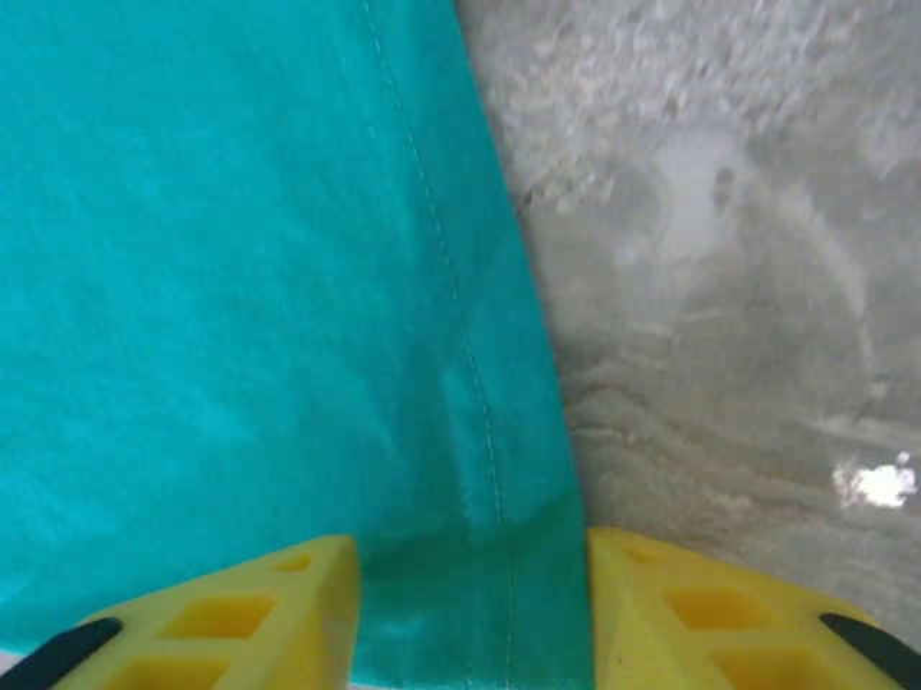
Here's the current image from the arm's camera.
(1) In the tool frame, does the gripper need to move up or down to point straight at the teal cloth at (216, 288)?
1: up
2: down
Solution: 1
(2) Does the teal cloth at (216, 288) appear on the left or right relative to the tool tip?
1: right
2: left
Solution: 2
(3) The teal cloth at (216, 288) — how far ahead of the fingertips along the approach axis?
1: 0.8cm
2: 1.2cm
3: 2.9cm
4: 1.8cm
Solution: 3
